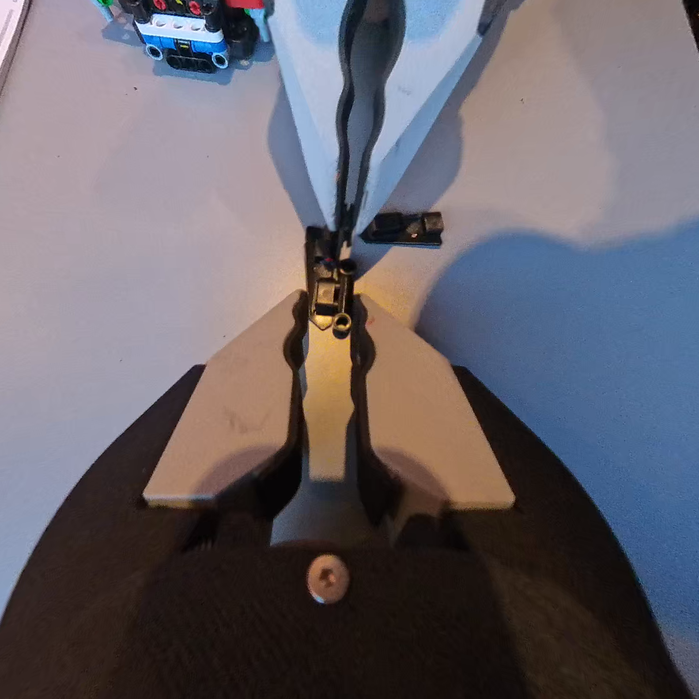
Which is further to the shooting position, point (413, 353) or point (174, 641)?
point (413, 353)

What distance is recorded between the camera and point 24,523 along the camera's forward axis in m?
0.132

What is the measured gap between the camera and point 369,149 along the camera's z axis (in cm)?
11.3

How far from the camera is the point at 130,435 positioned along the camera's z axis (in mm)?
74

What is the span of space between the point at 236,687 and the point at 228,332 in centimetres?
12.3

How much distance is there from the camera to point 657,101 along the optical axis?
18.3cm

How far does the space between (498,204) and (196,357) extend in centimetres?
15.4

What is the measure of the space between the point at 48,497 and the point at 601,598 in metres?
0.172

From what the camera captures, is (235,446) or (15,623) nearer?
(15,623)

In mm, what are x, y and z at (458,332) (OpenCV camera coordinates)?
(47, -8, 156)

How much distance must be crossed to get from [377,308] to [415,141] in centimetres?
5.5

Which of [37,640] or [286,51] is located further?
[286,51]

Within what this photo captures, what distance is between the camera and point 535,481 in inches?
2.75

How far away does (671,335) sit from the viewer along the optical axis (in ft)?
0.533

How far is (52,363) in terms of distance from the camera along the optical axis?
5.57 inches

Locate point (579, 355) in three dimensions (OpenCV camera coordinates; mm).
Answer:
(98, 2, 158)

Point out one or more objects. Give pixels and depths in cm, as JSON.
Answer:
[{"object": "grey table", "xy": [115, 227], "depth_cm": 15.3}]

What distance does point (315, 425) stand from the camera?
146 millimetres
